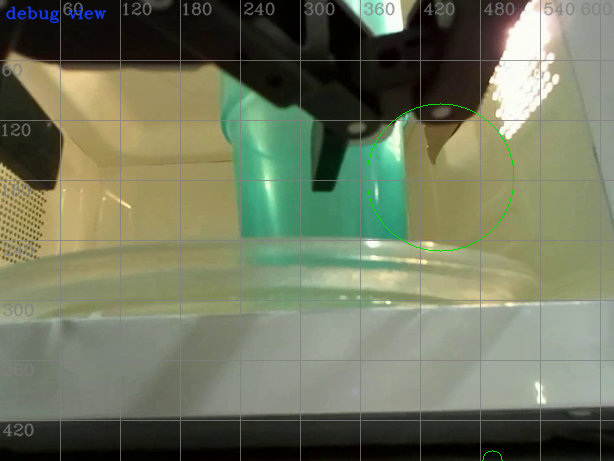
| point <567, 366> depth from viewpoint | 148 millimeters |
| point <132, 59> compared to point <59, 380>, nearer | point <132, 59> |
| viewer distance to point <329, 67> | 96 millimeters |
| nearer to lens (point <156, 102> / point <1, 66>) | point <1, 66> |
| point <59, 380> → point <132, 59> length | 106 millimeters |
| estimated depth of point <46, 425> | 142 millimeters |
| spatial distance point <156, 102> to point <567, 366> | 337 millimeters |
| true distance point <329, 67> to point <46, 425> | 136 millimeters |
